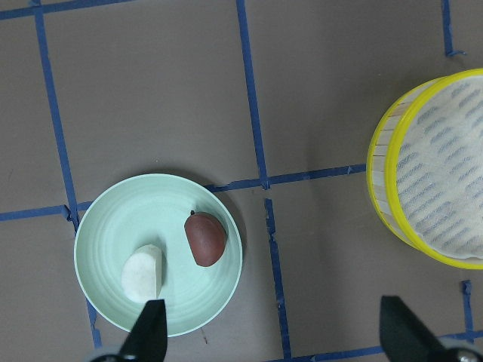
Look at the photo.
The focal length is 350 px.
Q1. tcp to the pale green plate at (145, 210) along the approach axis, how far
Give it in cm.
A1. About 27.7 cm, forward only.

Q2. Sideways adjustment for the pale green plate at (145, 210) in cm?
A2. Maybe 13.7 cm left.

